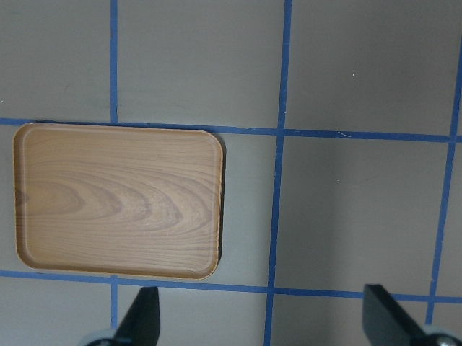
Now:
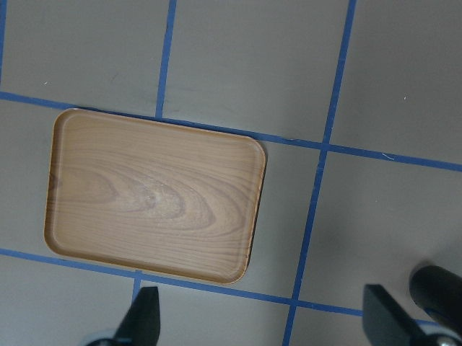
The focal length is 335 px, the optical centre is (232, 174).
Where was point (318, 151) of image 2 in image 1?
[275, 136]
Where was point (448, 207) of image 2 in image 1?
[411, 177]
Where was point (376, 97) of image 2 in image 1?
[325, 77]
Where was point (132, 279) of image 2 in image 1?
[109, 285]
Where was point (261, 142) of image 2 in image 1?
[217, 134]
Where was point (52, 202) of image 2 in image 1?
[21, 217]
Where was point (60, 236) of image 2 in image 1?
[33, 250]
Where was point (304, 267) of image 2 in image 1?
[276, 253]
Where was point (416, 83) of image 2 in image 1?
[363, 58]
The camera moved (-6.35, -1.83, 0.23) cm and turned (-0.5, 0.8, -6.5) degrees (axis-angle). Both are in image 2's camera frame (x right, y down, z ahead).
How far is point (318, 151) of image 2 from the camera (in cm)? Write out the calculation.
Same point in image 1: (275, 136)
Lens distortion: small
With the camera's turn undone = (275, 136) rotated by (0.5, -0.8, 6.5) degrees = (274, 138)
Shift in x = 274 − 318 = -44 px
Pixels from centre = 274 − 232 = 42 px
Depth = (focal length × move right − pixels from centre × move ahead) ÷ shift = (335 × (-6.35) − 42 × 0.23) ÷ (-44) = (-2127.25 − 9.66) ÷ (-44) = -2136.91 ÷ (-44) = 48.6 cm
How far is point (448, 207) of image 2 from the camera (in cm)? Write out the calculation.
Same point in image 1: (411, 177)
Lens distortion: small
With the camera's turn undone = (411, 177) rotated by (0.5, -0.8, 6.5) degrees = (404, 194)
Shift in x = 404 − 448 = -44 px
Pixels from centre = 404 − 232 = 172 px
Depth = (focal length × move right − pixels from centre × move ahead) ÷ shift = (335 × (-6.35) − 172 × 0.23) ÷ (-44) = (-2127.25 − 39.56) ÷ (-44) = -2166.81 ÷ (-44) = 49.2 cm
